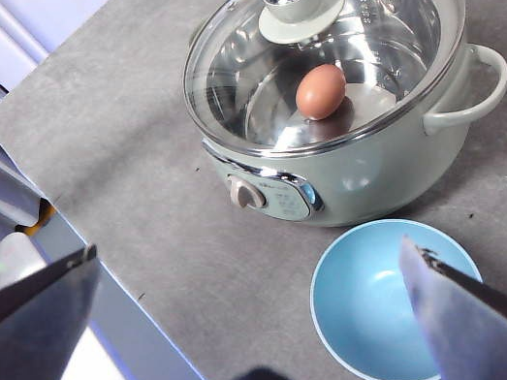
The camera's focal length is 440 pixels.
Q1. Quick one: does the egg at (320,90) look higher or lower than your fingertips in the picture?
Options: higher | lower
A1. higher

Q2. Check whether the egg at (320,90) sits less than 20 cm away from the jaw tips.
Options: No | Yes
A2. No

